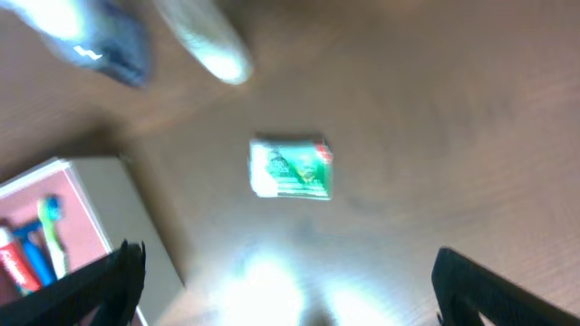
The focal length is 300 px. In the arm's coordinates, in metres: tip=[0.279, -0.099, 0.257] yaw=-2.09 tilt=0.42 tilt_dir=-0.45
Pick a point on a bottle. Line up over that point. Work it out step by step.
Bottle: pixel (100, 36)
Where the gripper would land: (295, 191)
Offset right in the image: about -0.189 m
Offset up in the image: about 0.156 m
Image right, in the arm's axes = (cos(yaw), sin(yaw)) = (cos(-2.09), sin(-2.09)) = (-0.496, -0.868)
Image up, in the arm's axes = (-sin(yaw), cos(yaw)) = (0.868, -0.496)
Move = offset right * image right + offset up * image up = -0.189 * (-0.496, -0.868) + 0.156 * (0.868, -0.496) = (0.229, 0.087) m
Goal = tip + move = (0.279, -0.099) + (0.229, 0.087) = (0.508, -0.012) m
Length of the move = sqrt(0.229^2 + 0.087^2) = 0.245 m
Lined up already (within 0.02 m)? 0.245 >= 0.02, so no
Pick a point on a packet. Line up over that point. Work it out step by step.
Packet: pixel (290, 169)
Where the gripper would land: (295, 191)
Offset right in the image: about -0.006 m
Offset up in the image: about 0.025 m
Image right, in the arm's axes = (cos(yaw), sin(yaw)) = (cos(-2.09), sin(-2.09)) = (-0.496, -0.868)
Image up, in the arm's axes = (-sin(yaw), cos(yaw)) = (0.868, -0.496)
Move = offset right * image right + offset up * image up = -0.006 * (-0.496, -0.868) + 0.025 * (0.868, -0.496) = (0.025, -0.007) m
Goal = tip + move = (0.279, -0.099) + (0.025, -0.007) = (0.304, -0.106) m
Length of the move = sqrt(0.025^2 + (-0.007)^2) = 0.026 m
Lined up already (within 0.02 m)? 0.026 >= 0.02, so no
